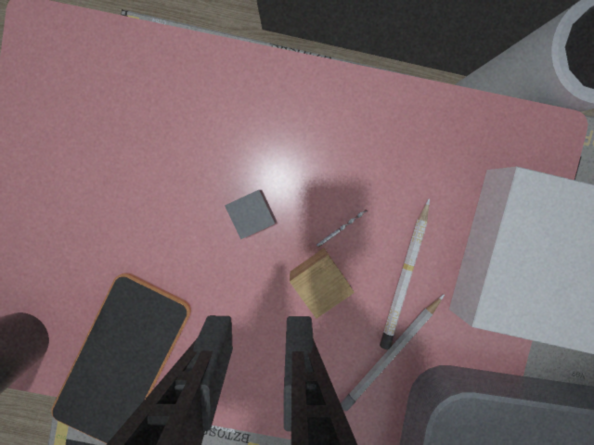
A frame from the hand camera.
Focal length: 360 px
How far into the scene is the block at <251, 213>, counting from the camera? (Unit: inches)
11.7
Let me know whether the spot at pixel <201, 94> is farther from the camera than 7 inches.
Yes.
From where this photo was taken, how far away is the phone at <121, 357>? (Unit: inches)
13.0
